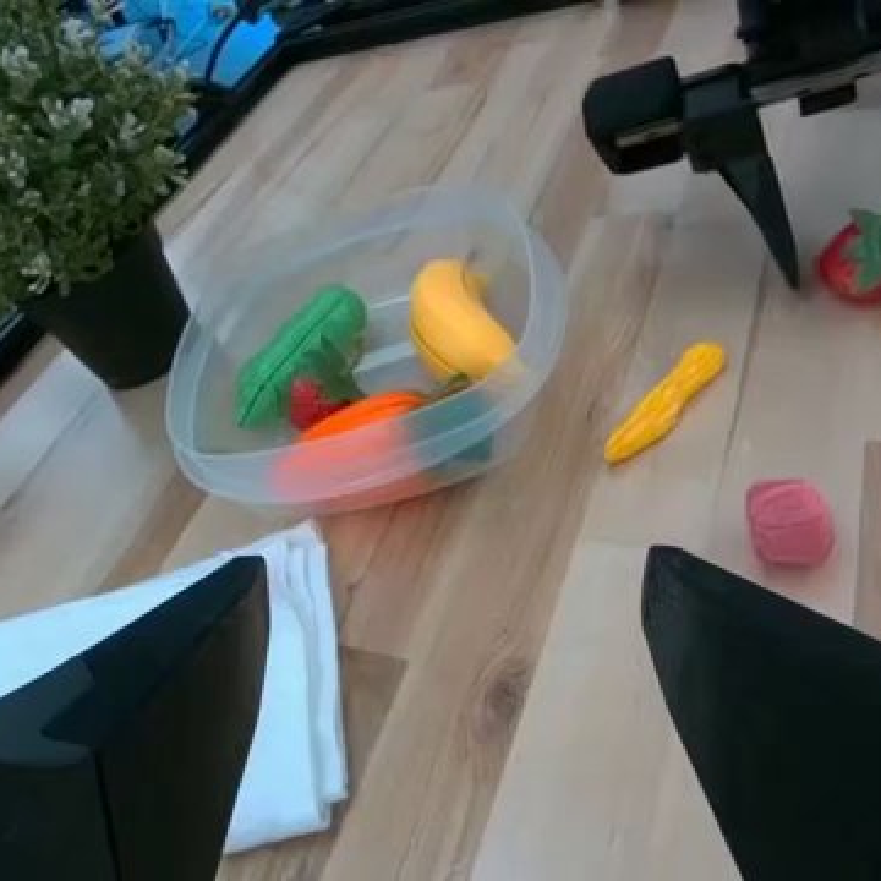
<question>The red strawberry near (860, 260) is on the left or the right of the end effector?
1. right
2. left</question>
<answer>1.</answer>
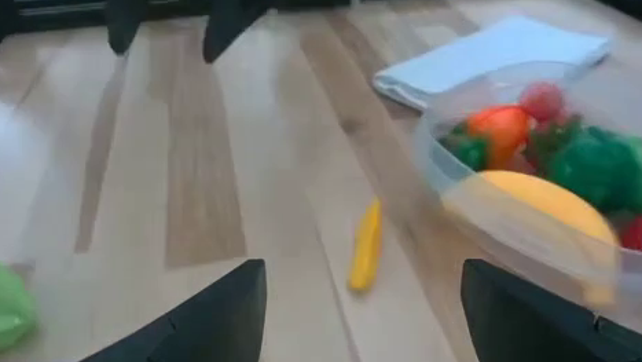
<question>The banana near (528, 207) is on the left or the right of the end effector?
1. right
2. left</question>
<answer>1.</answer>
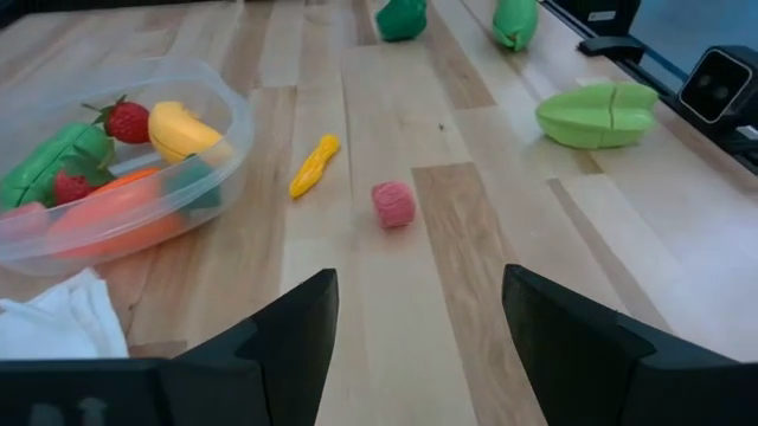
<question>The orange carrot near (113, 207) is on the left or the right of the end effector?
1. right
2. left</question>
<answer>2.</answer>
